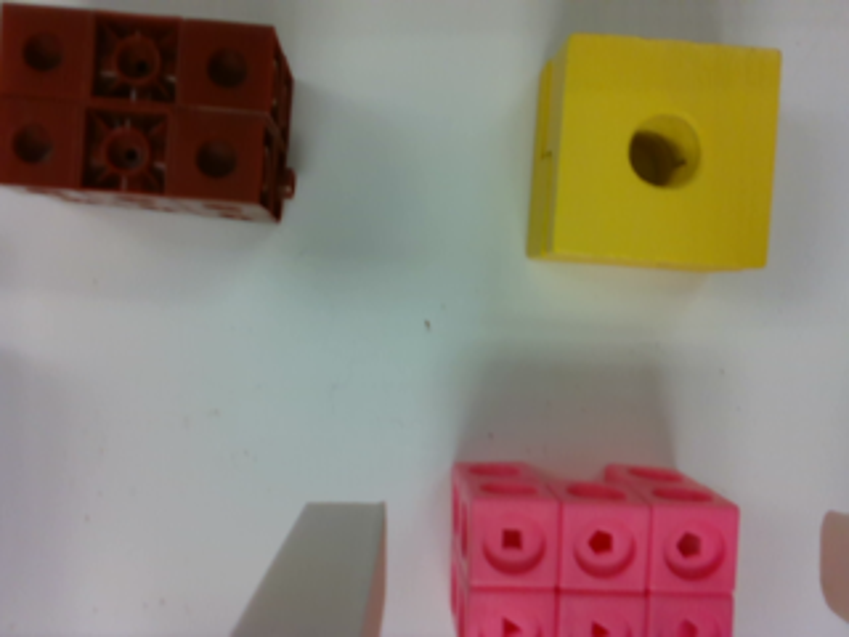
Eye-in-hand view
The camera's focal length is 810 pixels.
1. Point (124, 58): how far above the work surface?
It's 33 mm up.
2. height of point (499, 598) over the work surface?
It's 40 mm up.
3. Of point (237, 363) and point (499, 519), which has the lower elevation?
It's point (237, 363).
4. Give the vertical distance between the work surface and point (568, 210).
It's 30 mm up.
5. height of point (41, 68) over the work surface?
Its height is 34 mm.
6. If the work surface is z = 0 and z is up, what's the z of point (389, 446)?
It's 0 mm up.
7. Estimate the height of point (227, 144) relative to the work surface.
It's 37 mm up.
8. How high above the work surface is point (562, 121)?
It's 29 mm up.
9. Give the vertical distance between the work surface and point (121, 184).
It's 31 mm up.
